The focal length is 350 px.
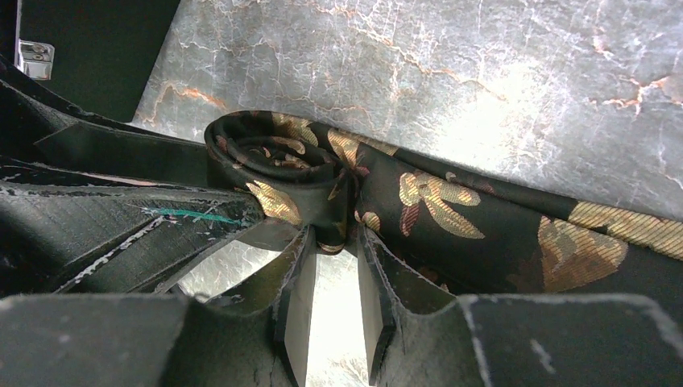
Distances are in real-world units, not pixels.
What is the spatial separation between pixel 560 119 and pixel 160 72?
10.13 inches

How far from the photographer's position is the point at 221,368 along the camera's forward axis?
0.04m

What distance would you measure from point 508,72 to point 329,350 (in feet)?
0.51

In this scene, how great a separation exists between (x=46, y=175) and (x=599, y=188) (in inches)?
6.70

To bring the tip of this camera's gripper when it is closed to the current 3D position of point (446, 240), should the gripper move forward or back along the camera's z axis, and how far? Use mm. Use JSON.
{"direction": "back", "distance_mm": 29}

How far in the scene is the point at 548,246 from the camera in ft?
0.34

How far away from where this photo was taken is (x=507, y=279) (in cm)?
11.1

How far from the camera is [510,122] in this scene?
0.368 ft

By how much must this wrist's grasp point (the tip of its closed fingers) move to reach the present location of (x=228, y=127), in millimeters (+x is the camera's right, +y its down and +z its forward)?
(-47, -46, 1)

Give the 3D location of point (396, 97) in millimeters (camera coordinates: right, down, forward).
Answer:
(22, -38, 136)

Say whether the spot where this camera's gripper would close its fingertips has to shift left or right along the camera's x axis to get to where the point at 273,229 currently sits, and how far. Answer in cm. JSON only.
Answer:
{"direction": "left", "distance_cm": 2.7}

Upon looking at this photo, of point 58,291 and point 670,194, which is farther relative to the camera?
point 58,291

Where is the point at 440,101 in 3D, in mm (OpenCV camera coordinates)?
(36, -34, 126)

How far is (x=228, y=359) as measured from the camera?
1.82 inches

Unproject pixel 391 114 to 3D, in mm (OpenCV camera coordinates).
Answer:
(21, -32, 139)

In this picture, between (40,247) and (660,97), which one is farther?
(40,247)

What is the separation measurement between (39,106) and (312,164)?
0.11m

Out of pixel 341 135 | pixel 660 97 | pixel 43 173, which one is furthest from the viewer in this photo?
pixel 341 135

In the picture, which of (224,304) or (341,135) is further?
(341,135)

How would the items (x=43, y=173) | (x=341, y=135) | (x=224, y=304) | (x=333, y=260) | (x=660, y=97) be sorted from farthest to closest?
(x=333, y=260)
(x=341, y=135)
(x=43, y=173)
(x=660, y=97)
(x=224, y=304)

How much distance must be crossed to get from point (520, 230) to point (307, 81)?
112 mm

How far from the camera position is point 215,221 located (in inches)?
5.26

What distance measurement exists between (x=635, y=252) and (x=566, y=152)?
0.03m

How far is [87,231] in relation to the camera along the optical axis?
11.8cm

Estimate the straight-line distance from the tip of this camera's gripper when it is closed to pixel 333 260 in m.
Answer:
0.03

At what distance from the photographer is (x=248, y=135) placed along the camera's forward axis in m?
0.16

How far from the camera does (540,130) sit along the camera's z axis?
107 millimetres
